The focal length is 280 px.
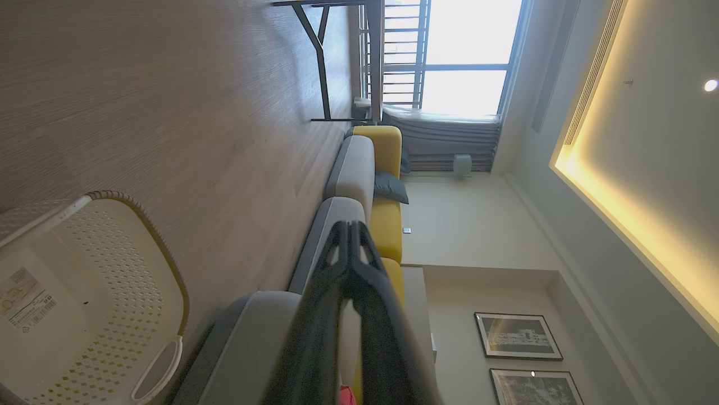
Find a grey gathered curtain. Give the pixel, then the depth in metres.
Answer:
(444,135), 3.555 metres

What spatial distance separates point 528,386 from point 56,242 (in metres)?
2.632

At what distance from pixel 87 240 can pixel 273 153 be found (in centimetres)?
84.2

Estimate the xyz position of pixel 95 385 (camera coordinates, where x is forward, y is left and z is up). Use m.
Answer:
(0.385, 0.390, -0.288)

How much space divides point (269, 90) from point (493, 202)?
9.666 ft

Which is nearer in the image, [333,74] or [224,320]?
[224,320]

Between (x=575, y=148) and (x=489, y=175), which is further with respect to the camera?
(x=489, y=175)

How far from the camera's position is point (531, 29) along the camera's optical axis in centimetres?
281.0

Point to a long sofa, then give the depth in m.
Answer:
[387, 219], 2.576 m

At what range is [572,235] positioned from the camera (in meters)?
2.473

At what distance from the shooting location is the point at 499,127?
343.6 cm

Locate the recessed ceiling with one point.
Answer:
(663,113)

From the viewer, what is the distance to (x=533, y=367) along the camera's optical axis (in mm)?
2019

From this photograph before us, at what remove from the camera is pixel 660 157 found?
5.469 ft

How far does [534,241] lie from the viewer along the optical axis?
2.713 meters

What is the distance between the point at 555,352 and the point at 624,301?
641mm

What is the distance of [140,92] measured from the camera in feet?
1.834

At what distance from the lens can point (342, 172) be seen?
7.305ft

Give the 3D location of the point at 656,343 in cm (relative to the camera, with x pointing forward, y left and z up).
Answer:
(161.1, -191.1, -95.8)

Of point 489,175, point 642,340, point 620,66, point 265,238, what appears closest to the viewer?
point 265,238
